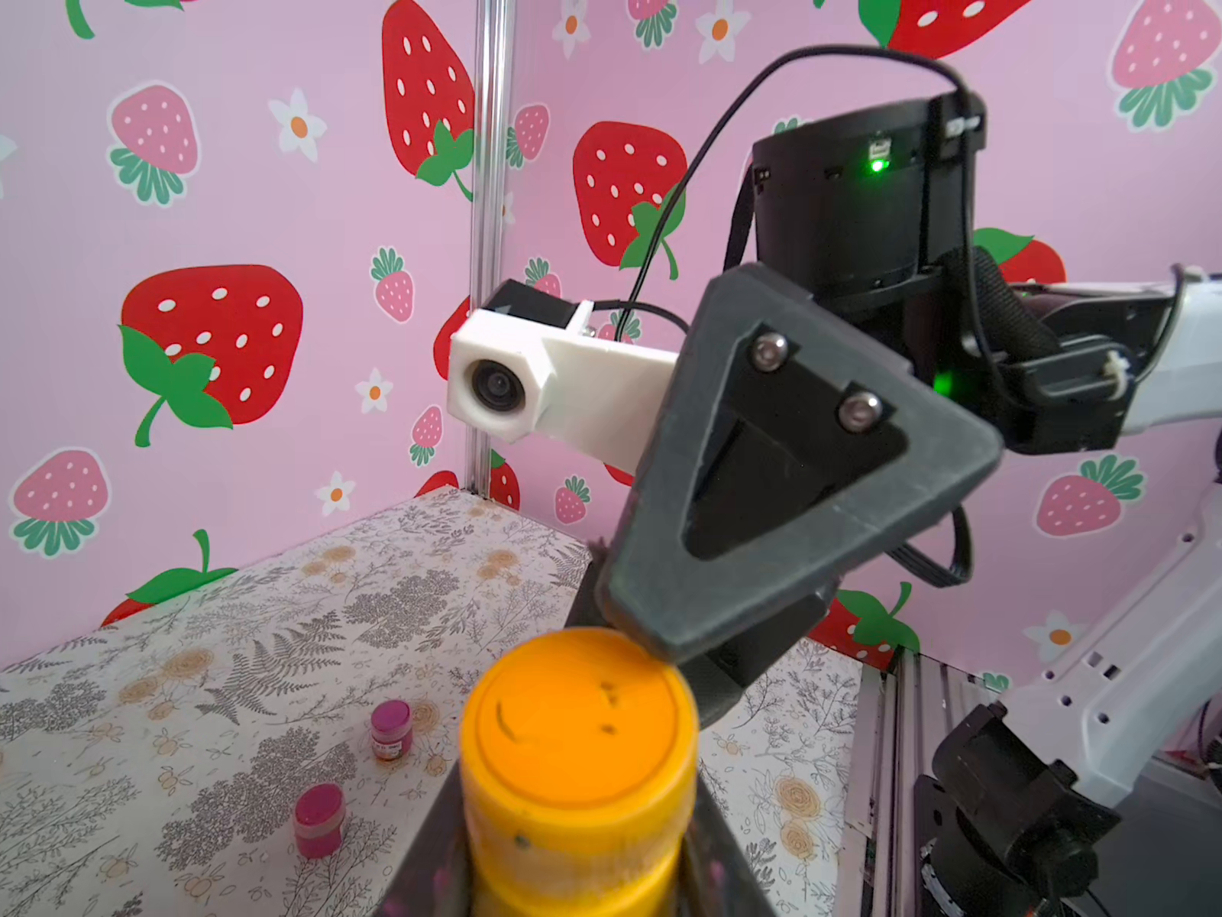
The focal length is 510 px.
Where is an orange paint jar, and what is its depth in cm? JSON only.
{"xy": [579, 793], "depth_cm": 6.1}
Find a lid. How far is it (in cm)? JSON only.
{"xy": [574, 706], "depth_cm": 7.1}
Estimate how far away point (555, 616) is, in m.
0.63
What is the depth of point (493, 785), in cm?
6.3
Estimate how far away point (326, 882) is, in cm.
35.1
